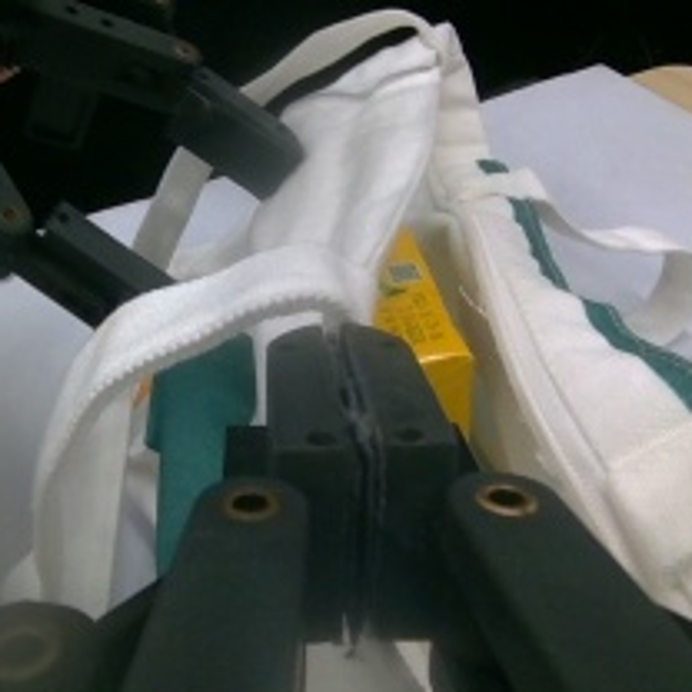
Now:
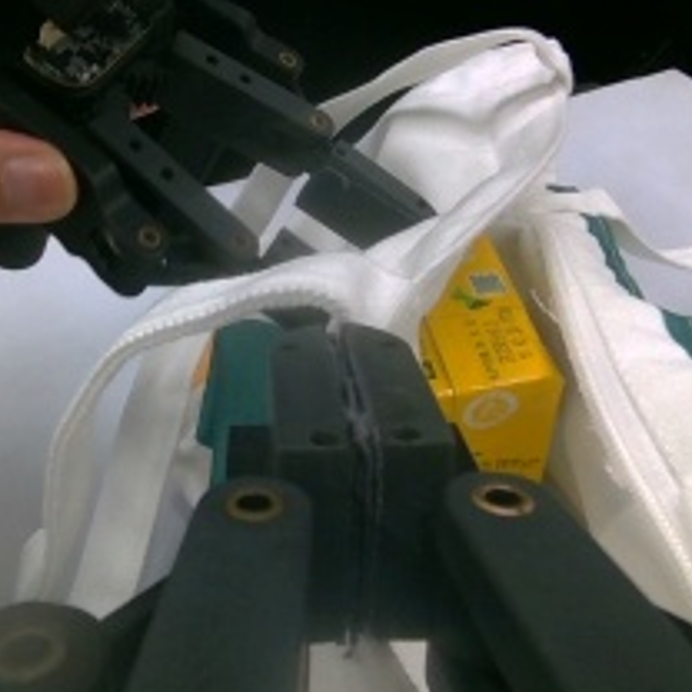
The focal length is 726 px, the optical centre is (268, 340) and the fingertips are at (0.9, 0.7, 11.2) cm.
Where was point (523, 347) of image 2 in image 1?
[435, 330]
